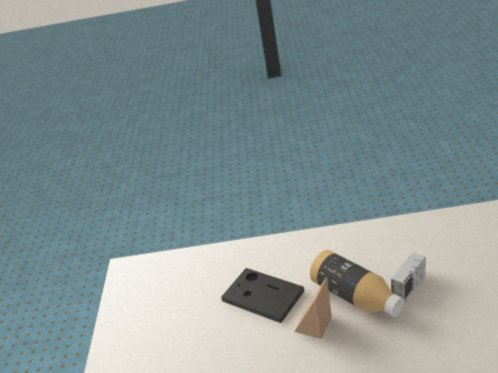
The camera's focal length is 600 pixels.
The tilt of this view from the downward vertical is 56°.
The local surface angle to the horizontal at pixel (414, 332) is 0°.
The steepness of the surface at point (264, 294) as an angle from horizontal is 0°.
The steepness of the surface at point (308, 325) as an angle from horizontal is 90°.
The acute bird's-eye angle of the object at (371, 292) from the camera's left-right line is 47°.
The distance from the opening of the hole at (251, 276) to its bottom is 1cm.
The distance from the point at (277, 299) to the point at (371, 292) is 15cm.
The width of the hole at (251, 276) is 2cm.
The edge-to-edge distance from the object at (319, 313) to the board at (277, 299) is 2cm.
